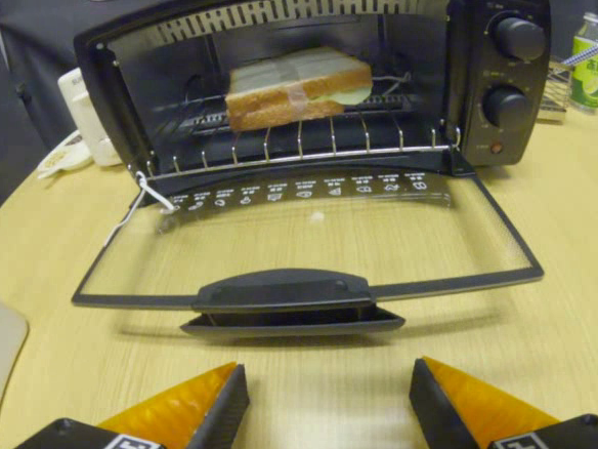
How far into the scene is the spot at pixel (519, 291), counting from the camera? I'd estimate 6.5 in.
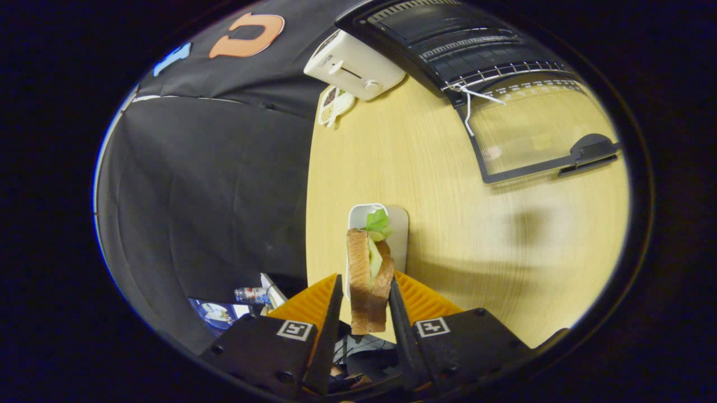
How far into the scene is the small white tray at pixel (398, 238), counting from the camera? I'd estimate 7.6 in.
